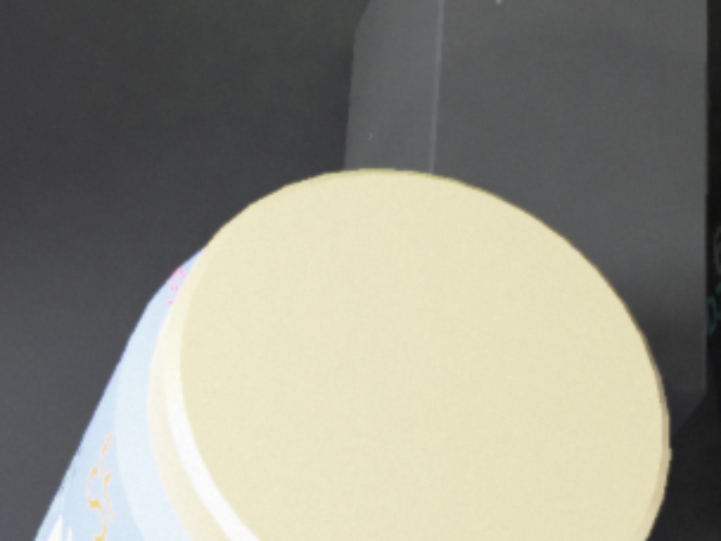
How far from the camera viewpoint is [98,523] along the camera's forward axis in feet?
1.706

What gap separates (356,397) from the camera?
50.1 cm

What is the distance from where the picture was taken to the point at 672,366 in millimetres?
610

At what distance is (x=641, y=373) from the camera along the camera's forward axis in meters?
0.518

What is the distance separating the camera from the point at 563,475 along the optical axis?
50.5 cm
